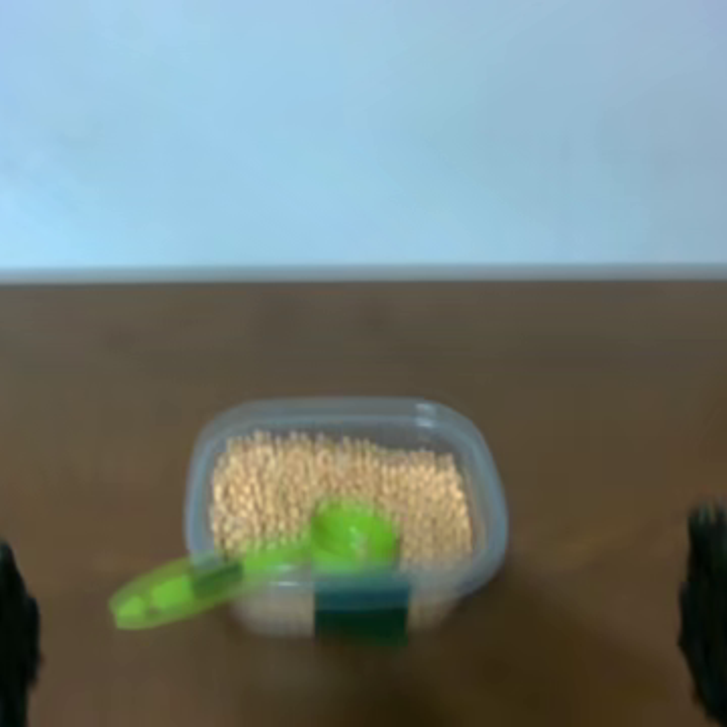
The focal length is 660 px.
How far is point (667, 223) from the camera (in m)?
0.661
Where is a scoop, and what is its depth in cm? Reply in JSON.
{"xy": [346, 546], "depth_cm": 33.3}
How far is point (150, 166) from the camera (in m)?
0.592
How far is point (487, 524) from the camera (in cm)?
33.7
